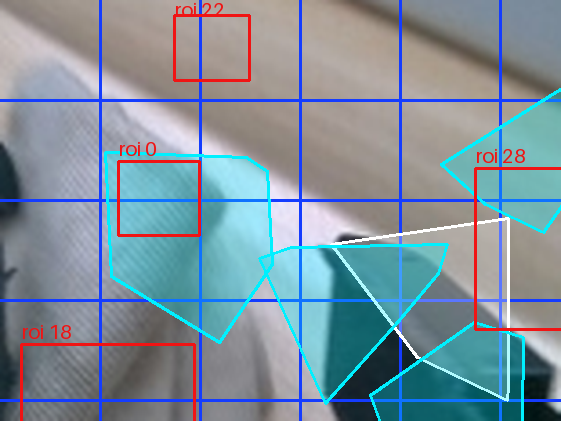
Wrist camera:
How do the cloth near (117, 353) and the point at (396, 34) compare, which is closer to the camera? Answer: The cloth near (117, 353).
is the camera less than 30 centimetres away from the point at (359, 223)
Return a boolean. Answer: True
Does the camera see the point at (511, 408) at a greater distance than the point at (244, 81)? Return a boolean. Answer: False
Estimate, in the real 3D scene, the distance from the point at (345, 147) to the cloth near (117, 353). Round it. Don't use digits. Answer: Nine centimetres.
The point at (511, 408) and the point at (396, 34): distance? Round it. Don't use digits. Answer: Twelve centimetres.
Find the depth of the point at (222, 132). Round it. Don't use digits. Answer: Sixteen centimetres.
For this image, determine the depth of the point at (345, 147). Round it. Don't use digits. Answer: Sixteen centimetres.
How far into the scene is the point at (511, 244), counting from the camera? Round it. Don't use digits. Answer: Fifteen centimetres.
